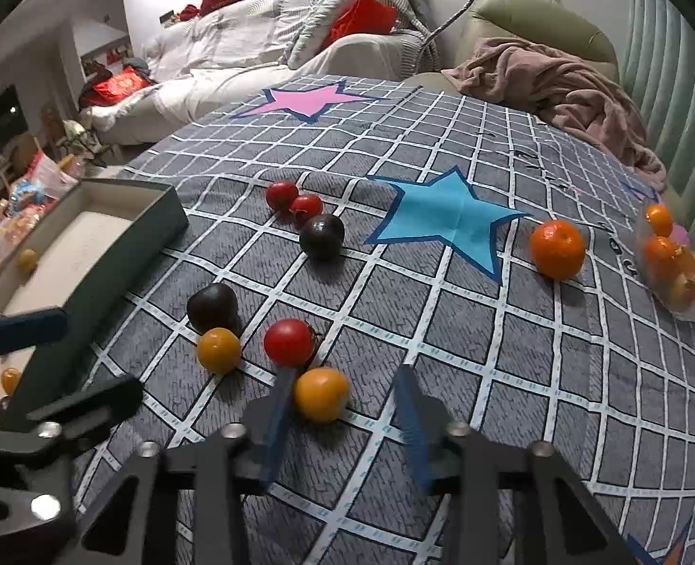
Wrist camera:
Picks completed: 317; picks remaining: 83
Operator: What's the distance to the dark plum at (212, 306) from the camera position?
Robot: In this image, the depth of the dark plum at (212, 306) is roughly 13.0 cm.
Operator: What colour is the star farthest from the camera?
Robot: The farthest star is pink.
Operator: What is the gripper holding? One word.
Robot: Nothing
Operator: Would you say the red tomato at (288, 342) sits under 7.3 cm away from the camera? Write 1 for yes and 0 for no.
Robot: 0
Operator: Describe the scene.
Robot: Small round fruits in red, orange and black lie on a grey cloth with a white grid pattern and colourful stars. Black gripper fingers reach in from the bottom, and an open box sits at the left. Behind are a covered sofa and a green armchair with a blanket on it.
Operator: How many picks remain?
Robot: 83 picks
